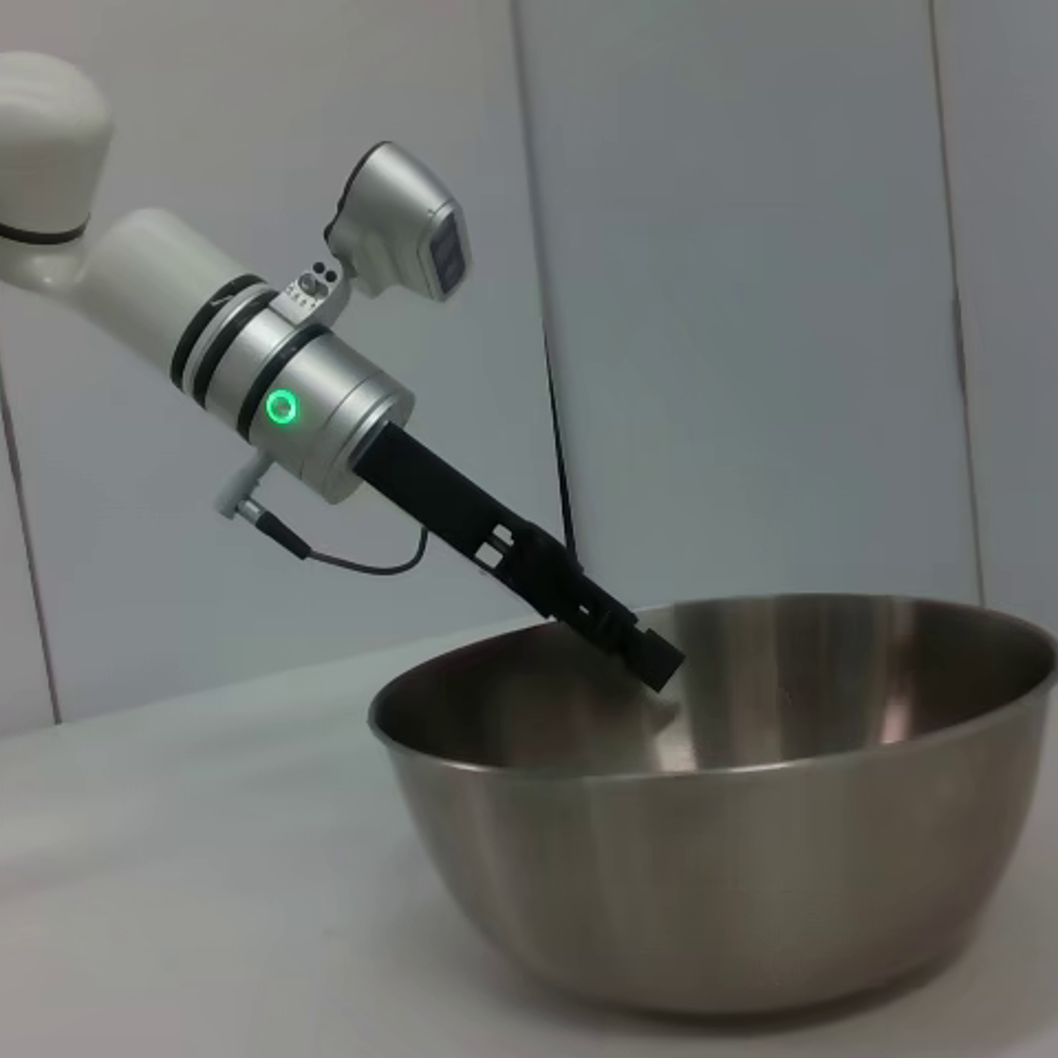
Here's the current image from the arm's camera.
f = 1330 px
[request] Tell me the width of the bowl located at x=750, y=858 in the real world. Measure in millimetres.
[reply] Somewhere near 175 mm.
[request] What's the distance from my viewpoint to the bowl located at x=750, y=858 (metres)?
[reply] That's 0.350 m.
